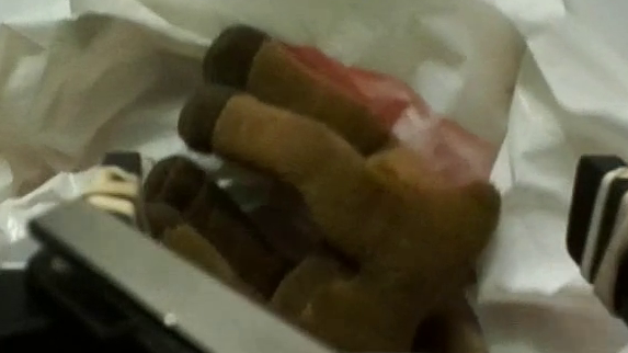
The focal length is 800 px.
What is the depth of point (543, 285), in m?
0.28
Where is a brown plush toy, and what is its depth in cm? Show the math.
Position in the image: (362, 241)
Opposite edges: (180, 117), (465, 295)
Span in pixels = √((465 − 180)² + (295 − 117)²) = 336 px
Real span ≈ 11.7 cm
Distance from the camera = focal length × real span ÷ span in pixels = 800 × 11.7 ÷ 336 = 27.9 cm
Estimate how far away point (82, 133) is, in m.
0.35
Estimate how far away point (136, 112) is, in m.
0.34
